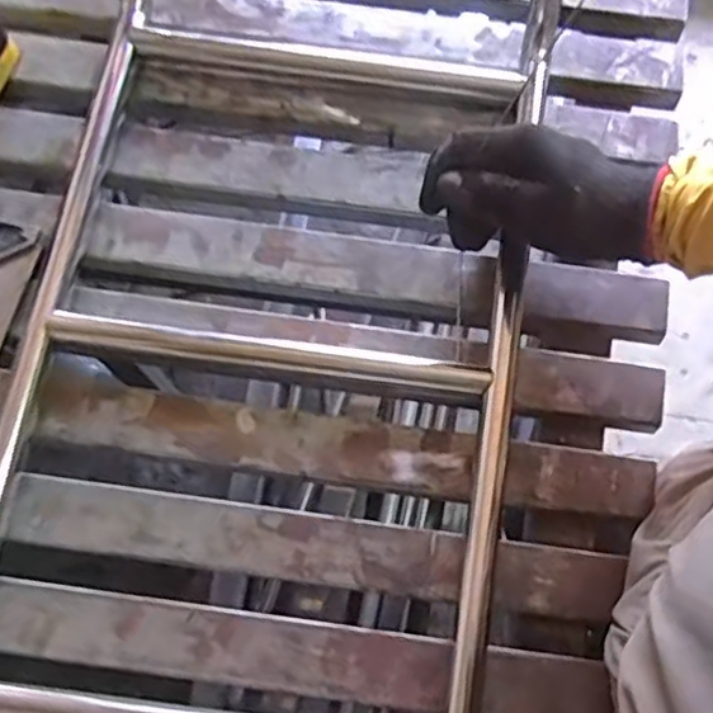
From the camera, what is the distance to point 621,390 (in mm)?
558

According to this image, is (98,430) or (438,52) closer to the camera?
(98,430)

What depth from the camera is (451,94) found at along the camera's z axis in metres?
0.67

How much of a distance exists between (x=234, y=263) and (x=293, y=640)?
30.1 centimetres

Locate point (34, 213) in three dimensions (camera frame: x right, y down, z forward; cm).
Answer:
(-25.8, -11.1, 67.4)

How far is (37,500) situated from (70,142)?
30.6 cm

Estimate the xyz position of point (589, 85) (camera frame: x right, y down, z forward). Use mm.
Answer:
(207, -235, 678)

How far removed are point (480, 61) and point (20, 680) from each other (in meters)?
0.60

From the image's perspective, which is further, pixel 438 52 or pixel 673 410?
pixel 673 410

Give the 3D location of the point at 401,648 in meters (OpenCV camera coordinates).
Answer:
(0.032, 0.205, 0.503)

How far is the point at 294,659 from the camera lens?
1.657ft

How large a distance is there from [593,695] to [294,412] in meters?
0.30

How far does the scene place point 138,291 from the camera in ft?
2.07

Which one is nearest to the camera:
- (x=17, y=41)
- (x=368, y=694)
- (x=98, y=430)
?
(x=368, y=694)

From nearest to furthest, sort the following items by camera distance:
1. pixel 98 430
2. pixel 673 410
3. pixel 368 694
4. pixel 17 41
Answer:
pixel 368 694
pixel 98 430
pixel 17 41
pixel 673 410

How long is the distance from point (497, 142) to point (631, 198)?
9.5 centimetres

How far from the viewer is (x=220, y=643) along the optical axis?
51.5 centimetres

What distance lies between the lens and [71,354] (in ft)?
2.00

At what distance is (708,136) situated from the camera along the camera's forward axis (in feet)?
5.62

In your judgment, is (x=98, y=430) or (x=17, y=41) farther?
(x=17, y=41)

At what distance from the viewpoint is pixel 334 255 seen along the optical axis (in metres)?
0.63

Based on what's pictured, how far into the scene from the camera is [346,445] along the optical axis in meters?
0.56

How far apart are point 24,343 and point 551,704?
0.48 metres
